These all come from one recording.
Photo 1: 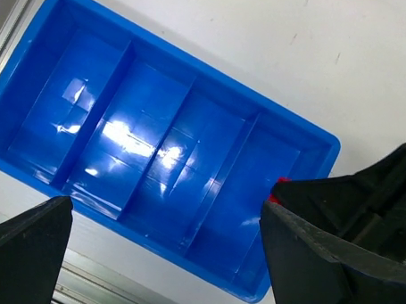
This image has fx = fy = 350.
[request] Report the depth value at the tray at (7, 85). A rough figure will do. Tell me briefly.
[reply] 14 inches, roughly.
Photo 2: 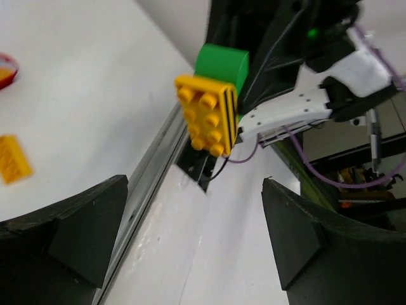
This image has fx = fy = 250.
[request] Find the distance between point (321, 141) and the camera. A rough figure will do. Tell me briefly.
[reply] Looks like 144 inches.
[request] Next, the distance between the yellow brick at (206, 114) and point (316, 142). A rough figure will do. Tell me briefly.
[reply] Straight line: 155 inches.
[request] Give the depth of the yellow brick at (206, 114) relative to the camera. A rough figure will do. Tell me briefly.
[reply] 6 inches, roughly.
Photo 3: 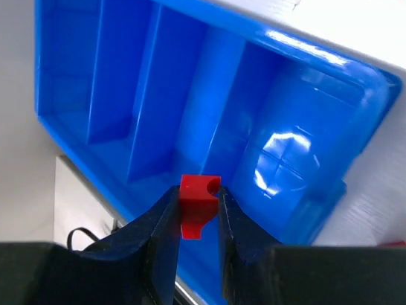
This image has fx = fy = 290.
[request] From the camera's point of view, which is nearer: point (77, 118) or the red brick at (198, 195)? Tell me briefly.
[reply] The red brick at (198, 195), by the look of it.
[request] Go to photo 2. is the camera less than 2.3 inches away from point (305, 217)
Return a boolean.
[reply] false
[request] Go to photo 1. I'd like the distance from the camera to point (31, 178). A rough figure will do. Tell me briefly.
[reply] The depth is 13 inches.
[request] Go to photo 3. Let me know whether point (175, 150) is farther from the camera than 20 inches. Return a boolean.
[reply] false
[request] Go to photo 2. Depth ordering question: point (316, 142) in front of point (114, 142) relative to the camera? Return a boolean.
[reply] false
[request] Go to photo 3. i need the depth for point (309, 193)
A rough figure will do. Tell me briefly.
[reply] About 6 inches from the camera.
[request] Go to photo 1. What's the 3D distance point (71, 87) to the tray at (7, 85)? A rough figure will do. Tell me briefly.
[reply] It comes to 4 inches.
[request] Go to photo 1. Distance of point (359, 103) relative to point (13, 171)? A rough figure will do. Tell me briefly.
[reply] Estimated: 17 inches.
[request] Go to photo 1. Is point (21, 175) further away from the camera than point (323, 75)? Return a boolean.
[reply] false
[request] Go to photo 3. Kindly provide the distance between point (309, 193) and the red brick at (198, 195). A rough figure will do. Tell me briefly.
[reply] Straight line: 2 inches.
